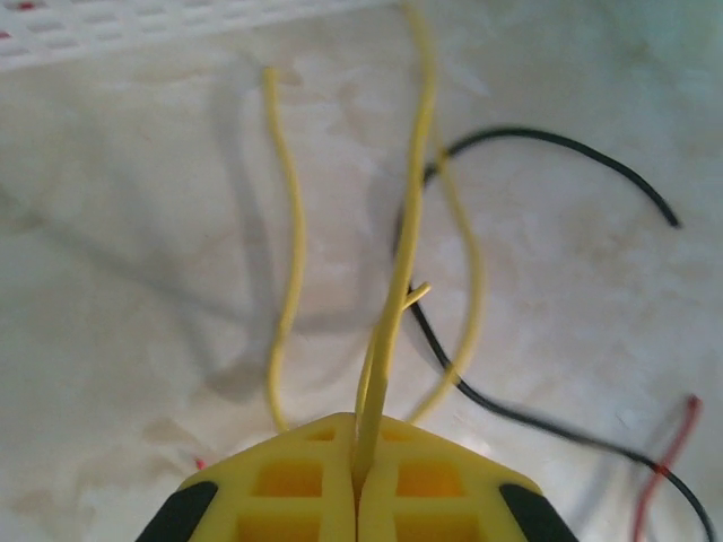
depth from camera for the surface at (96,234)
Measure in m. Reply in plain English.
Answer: About 0.126 m.
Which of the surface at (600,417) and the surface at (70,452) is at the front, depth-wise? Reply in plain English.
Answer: I'd say the surface at (70,452).
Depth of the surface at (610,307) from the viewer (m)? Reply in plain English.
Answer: Close to 0.178 m.
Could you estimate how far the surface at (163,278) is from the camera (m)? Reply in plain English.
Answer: The surface at (163,278) sits about 0.131 m away.
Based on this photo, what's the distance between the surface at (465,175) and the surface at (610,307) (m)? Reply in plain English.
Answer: About 0.082 m.
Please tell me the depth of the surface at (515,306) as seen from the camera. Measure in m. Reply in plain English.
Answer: Roughly 0.165 m.
